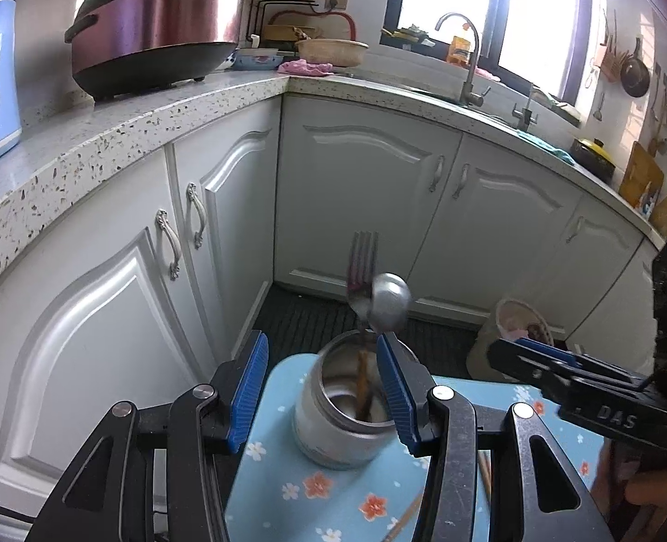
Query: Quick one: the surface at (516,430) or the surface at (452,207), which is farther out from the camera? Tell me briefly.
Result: The surface at (452,207) lies farther out.
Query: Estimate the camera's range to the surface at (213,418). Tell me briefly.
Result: Roughly 0.070 m from the viewpoint.
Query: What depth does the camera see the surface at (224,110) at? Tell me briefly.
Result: 0.330 m from the camera.
